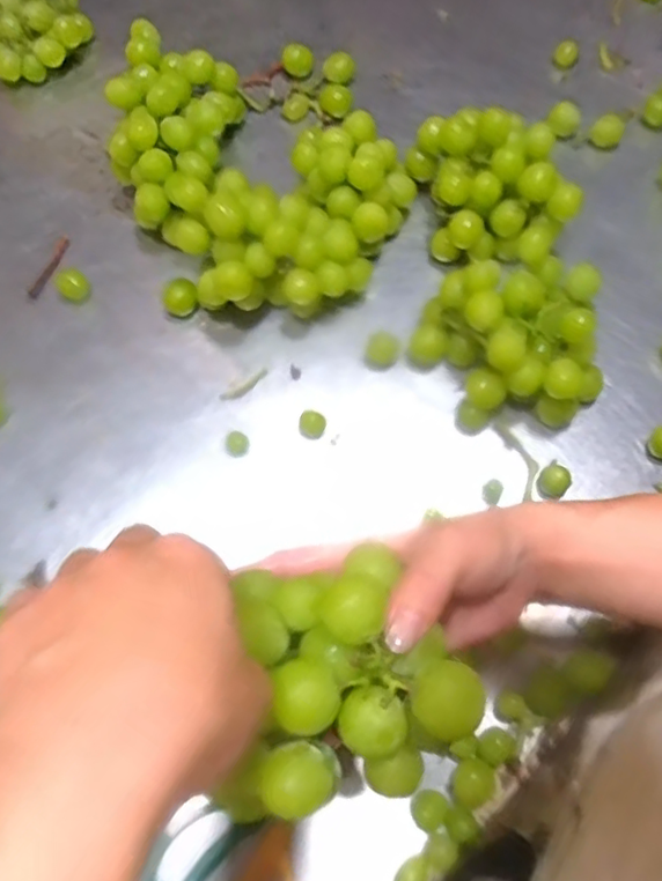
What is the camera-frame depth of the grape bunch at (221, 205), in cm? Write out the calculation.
Edge pixels: (113, 172), (407, 172)
Actual size parallel to the image plane ≈ 24.0 cm
Apparent size = 407 − 113 = 294 px
Focal length ≈ 700 px
Depth = focal length × actual size / apparent size = 700 × 24.0 / 294 = 57.1 cm
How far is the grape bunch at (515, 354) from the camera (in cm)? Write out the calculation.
Edge pixels: (407, 346), (595, 346)
Actual size parallel to the image plane ≈ 13.6 cm
Apparent size = 595 − 407 = 188 px
Depth = focal length × actual size / apparent size = 700 × 13.6 / 188 = 50.6 cm
